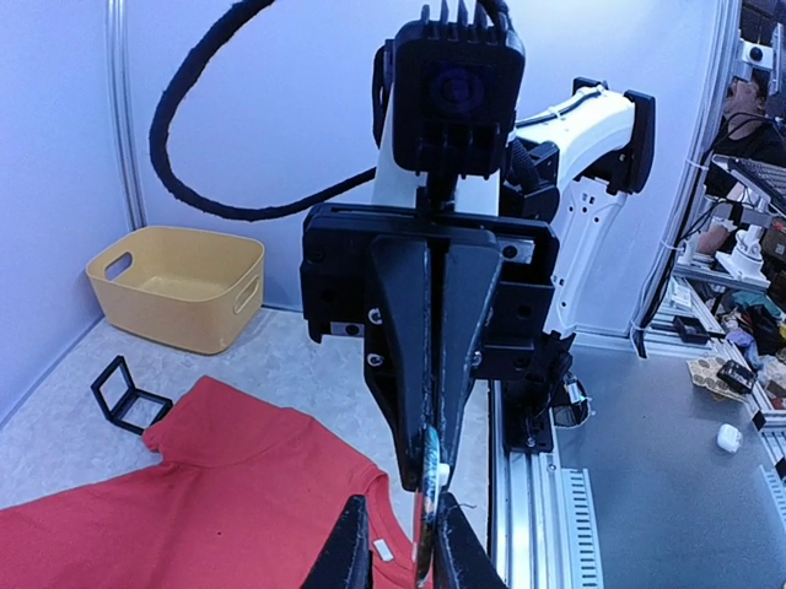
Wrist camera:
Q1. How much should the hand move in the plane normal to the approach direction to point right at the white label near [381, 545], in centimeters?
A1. Left by 1.4 centimetres / down by 33.5 centimetres

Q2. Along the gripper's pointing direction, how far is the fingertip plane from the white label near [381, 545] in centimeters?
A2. Around 19.1 centimetres

